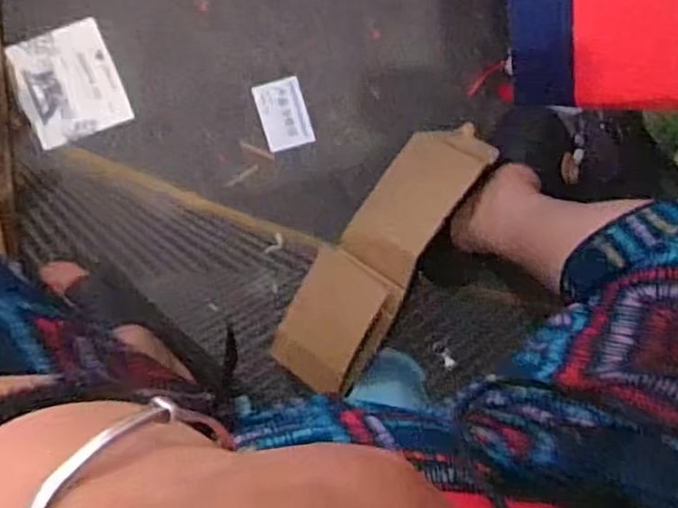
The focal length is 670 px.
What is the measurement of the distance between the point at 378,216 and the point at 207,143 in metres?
0.20

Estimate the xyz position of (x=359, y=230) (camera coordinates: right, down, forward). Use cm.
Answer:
(2.3, -2.5, 71.6)

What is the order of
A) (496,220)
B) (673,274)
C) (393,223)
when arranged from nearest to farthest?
(673,274) → (496,220) → (393,223)

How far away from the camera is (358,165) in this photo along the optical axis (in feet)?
2.41

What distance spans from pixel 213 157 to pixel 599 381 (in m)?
0.48

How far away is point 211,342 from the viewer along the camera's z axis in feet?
2.46

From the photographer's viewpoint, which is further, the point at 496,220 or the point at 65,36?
the point at 65,36

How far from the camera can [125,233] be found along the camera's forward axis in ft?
2.42

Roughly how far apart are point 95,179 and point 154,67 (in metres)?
0.13

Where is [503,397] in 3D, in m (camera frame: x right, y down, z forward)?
(0.110, 0.096, 0.439)

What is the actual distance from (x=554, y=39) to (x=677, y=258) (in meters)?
0.17

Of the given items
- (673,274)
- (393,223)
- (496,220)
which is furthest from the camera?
(393,223)

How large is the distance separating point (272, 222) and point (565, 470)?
0.43m

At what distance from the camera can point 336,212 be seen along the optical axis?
72.9 cm

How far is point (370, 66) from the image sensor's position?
2.403ft

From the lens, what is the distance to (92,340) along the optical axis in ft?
1.39

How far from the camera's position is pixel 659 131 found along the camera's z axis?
2.282ft

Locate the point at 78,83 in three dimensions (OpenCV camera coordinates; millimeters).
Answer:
(-273, -180, 720)

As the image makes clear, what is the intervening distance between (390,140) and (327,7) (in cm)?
15.7

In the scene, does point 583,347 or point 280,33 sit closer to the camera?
point 583,347

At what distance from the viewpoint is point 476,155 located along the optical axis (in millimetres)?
680

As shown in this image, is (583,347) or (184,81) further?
(184,81)

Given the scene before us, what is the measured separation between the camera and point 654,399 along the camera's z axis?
0.37 meters
